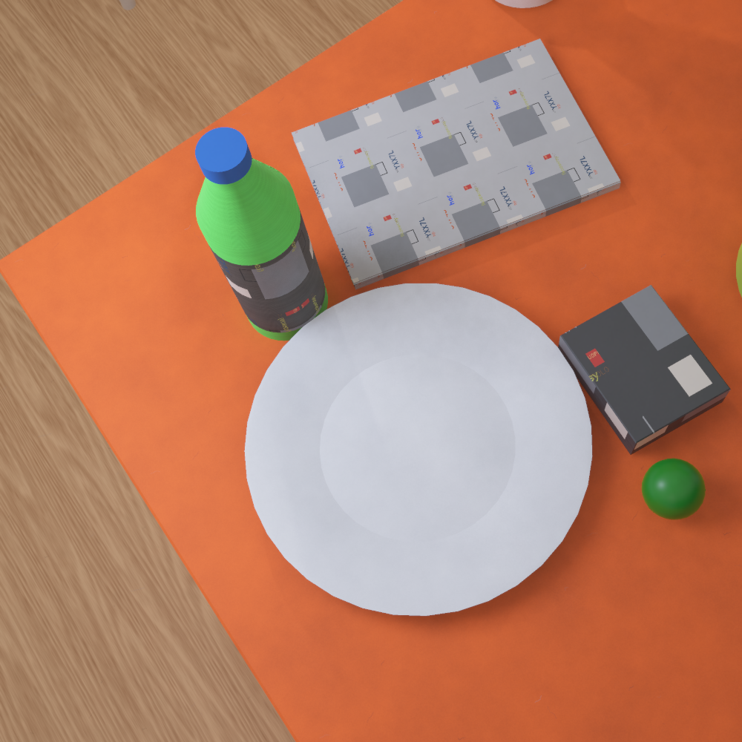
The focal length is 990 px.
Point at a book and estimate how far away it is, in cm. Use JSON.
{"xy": [452, 162], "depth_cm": 76.7}
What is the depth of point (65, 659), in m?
1.500
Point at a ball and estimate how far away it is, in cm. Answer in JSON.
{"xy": [673, 489], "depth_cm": 62.6}
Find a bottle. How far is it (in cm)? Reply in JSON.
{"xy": [257, 236], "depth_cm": 60.1}
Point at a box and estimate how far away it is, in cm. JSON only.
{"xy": [642, 369], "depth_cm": 67.0}
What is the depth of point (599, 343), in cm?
68.0
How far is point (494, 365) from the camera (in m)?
0.703
